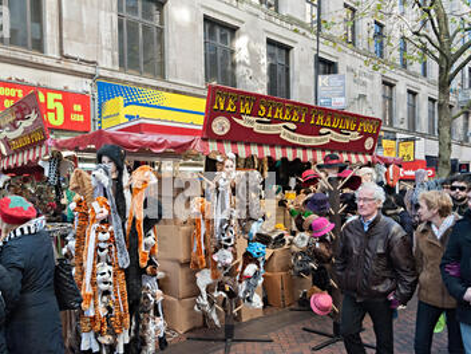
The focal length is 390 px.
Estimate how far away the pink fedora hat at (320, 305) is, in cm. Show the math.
Edge pixels: (321, 291), (321, 315)
Actual size: about 28.8 cm
Apparent size = 315 - 291 = 24 px
Depth = focal length * actual size / apparent size = 390 * 28.8 / 24 = 468.0 cm
